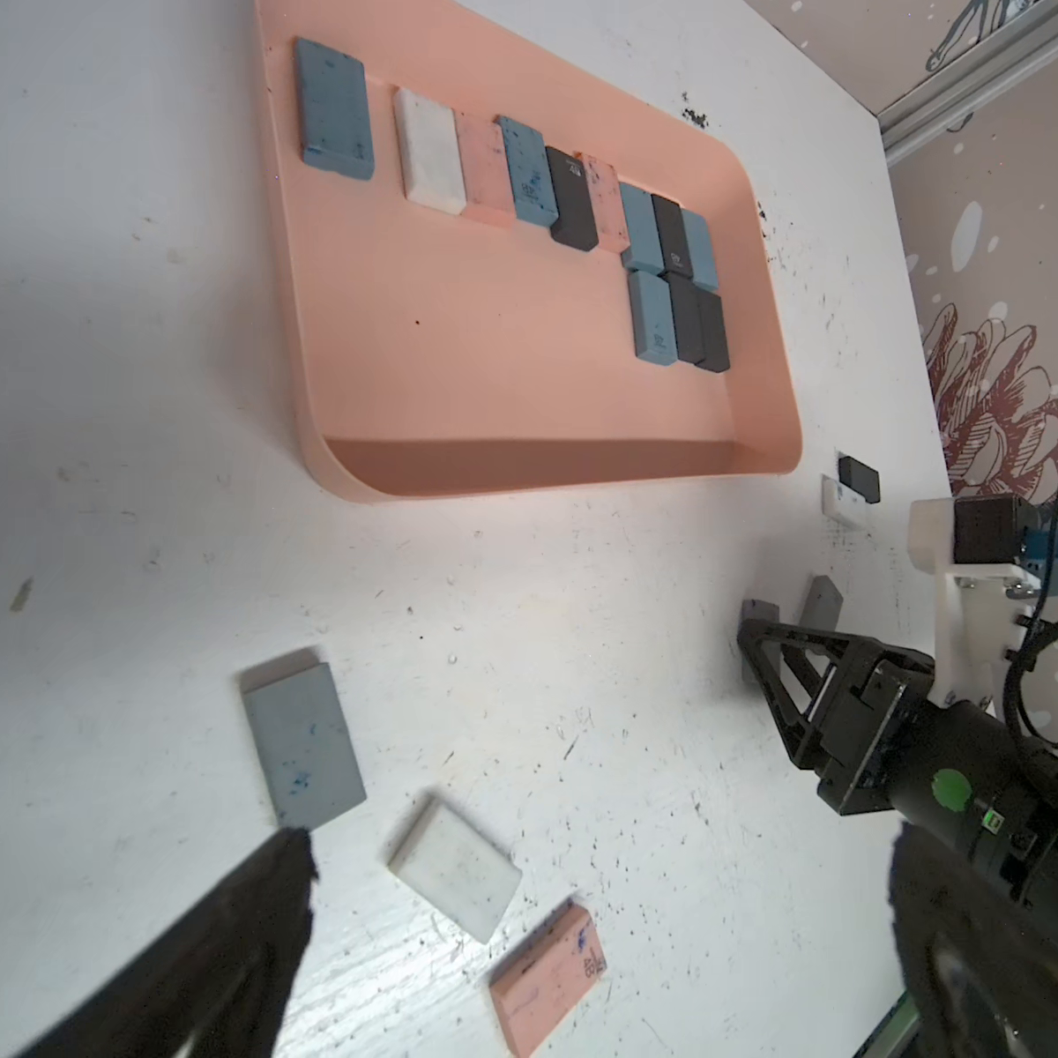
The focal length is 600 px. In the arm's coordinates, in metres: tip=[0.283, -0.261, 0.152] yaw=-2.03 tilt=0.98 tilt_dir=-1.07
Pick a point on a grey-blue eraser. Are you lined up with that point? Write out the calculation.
Grey-blue eraser: at (304, 741)
Going straight down, the gripper lands at: (333, 778)
Error right in the image ≈ -0.010 m
Error up in the image ≈ 0.011 m
Image right, in the arm's axes = (cos(yaw), sin(yaw)) = (cos(-2.03), sin(-2.03)) = (-0.443, -0.896)
Image up, in the arm's axes = (-sin(yaw), cos(yaw)) = (0.896, -0.443)
Move = error right × image right + error up × image up = -0.010 × (-0.443, -0.896) + 0.011 × (0.896, -0.443) = (0.014, 0.004) m
Target = tip + move = (0.283, -0.261) + (0.014, 0.004) = (0.297, -0.257) m
Distance to move = √(0.014² + 0.004²) = 0.015 m
Lined up (within 0.02 m)? 0.015 < 0.02, so yes
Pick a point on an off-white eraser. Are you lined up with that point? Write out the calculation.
Off-white eraser: at (456, 866)
Going straight down, the gripper lands at: (333, 778)
Error right in the image ≈ 0.045 m
Error up in the image ≈ -0.030 m
Image right, in the arm's axes = (cos(yaw), sin(yaw)) = (cos(-2.03), sin(-2.03)) = (-0.443, -0.896)
Image up, in the arm's axes = (-sin(yaw), cos(yaw)) = (0.896, -0.443)
Move = error right × image right + error up × image up = 0.045 × (-0.443, -0.896) + (-0.030) × (0.896, -0.443) = (-0.047, -0.027) m
Target = tip + move = (0.283, -0.261) + (-0.047, -0.027) = (0.236, -0.288) m
Distance to move = √((-0.047)² + (-0.027)²) = 0.054 m
Lined up (within 0.02 m)? 0.054 ≥ 0.02, so no
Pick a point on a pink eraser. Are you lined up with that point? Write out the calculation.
Pink eraser: at (545, 976)
Going straight down, the gripper lands at: (333, 778)
Error right in the image ≈ 0.085 m
Error up in the image ≈ -0.071 m
Image right, in the arm's axes = (cos(yaw), sin(yaw)) = (cos(-2.03), sin(-2.03)) = (-0.443, -0.896)
Image up, in the arm's axes = (-sin(yaw), cos(yaw)) = (0.896, -0.443)
Move = error right × image right + error up × image up = 0.085 × (-0.443, -0.896) + (-0.071) × (0.896, -0.443) = (-0.101, -0.045) m
Target = tip + move = (0.283, -0.261) + (-0.101, -0.045) = (0.182, -0.306) m
Distance to move = √((-0.101)² + (-0.045)²) = 0.111 m
Lined up (within 0.02 m)? 0.111 ≥ 0.02, so no
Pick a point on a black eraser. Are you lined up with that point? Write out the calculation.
Black eraser: at (857, 480)
Going straight down, the gripper lands at: (333, 778)
Error right in the image ≈ 0.359 m
Error up in the image ≈ 0.172 m
Image right, in the arm's axes = (cos(yaw), sin(yaw)) = (cos(-2.03), sin(-2.03)) = (-0.443, -0.896)
Image up, in the arm's axes = (-sin(yaw), cos(yaw)) = (0.896, -0.443)
Move = error right × image right + error up × image up = 0.359 × (-0.443, -0.896) + 0.172 × (0.896, -0.443) = (-0.005, -0.398) m
Target = tip + move = (0.283, -0.261) + (-0.005, -0.398) = (0.278, -0.659) m
Distance to move = √((-0.005)² + (-0.398)²) = 0.398 m
Lined up (within 0.02 m)? 0.398 ≥ 0.02, so no
